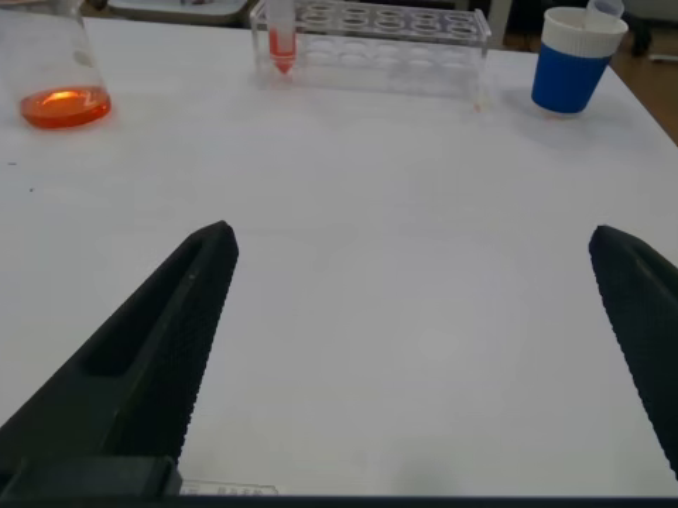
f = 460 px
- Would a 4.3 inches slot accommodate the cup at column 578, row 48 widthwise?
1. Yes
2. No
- 1.
